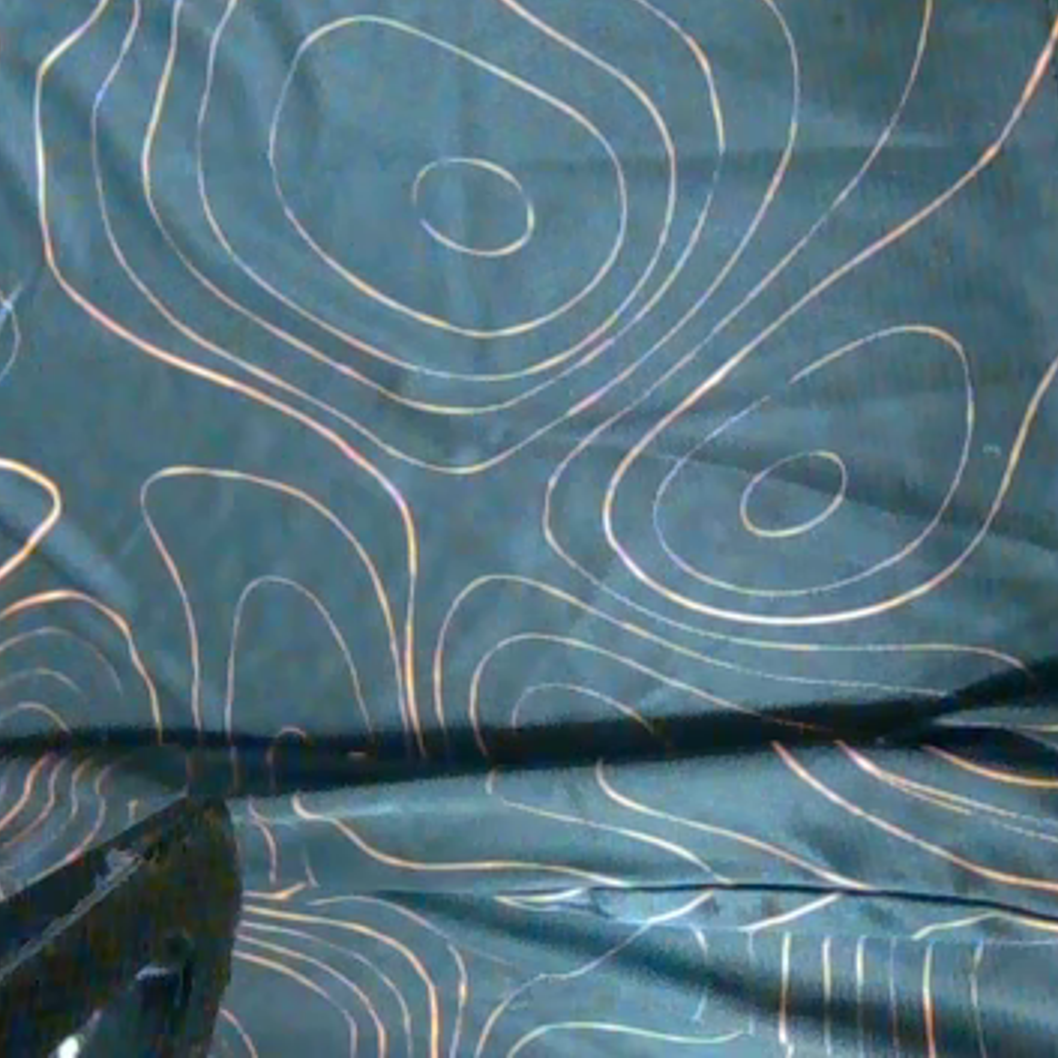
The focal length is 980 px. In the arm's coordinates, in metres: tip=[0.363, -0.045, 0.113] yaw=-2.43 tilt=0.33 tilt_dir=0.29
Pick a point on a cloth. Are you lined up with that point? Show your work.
Cloth: at (463, 412)
Going straight down, the gripper lands at: (837, 513)
Offset right in the picture ≈ -0.091 m
Offset up in the picture ≈ 0.016 m
Picture right, in the arm's axes = (cos(yaw), sin(yaw)) = (cos(-2.43), sin(-2.43)) = (-0.757, -0.653)
Picture up, in the arm's axes = (-sin(yaw), cos(yaw)) = (0.653, -0.757)
Move = offset right × picture right + offset up × picture up = -0.091 × (-0.757, -0.653) + 0.016 × (0.653, -0.757) = (0.079, 0.047) m
Target = tip + move = (0.363, -0.045) + (0.079, 0.047) = (0.442, 0.002) m
Distance to move = √(0.079² + 0.047²) = 0.092 m
Lined up (within 0.02 m)? 0.092 ≥ 0.02, so no
